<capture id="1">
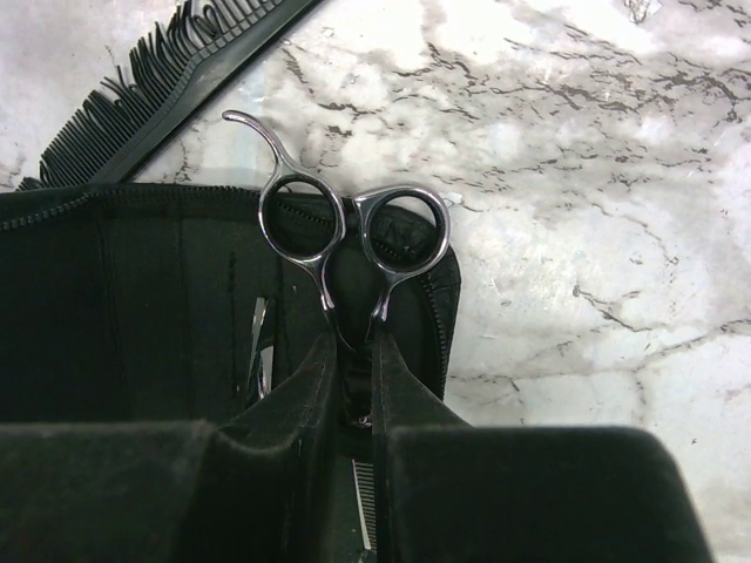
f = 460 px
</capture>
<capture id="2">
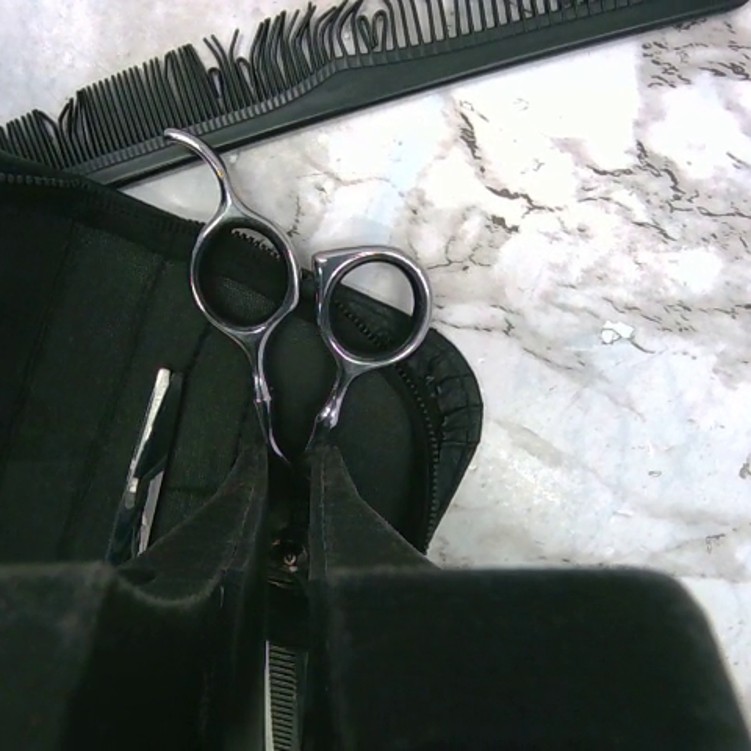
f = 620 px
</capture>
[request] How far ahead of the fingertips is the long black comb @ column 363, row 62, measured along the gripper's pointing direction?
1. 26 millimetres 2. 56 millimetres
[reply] 2
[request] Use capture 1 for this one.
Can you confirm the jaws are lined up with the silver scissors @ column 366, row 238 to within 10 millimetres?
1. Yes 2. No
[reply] 2
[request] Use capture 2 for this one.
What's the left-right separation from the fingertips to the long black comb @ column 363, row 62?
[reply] Right: 16 millimetres.
